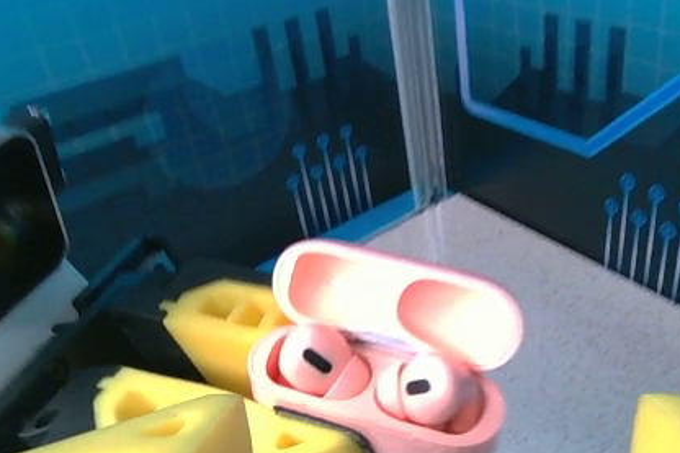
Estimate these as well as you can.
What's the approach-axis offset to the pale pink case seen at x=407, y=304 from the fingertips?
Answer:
Looks like 0.055 m.
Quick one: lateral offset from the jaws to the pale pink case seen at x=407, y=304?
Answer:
I'd say 0.007 m left.
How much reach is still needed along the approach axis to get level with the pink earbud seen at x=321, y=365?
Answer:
Still 0.040 m.
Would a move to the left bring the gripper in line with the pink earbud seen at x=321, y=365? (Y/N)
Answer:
Y
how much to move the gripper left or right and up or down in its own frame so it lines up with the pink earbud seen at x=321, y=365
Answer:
Go 0.026 m left and 0.025 m down.
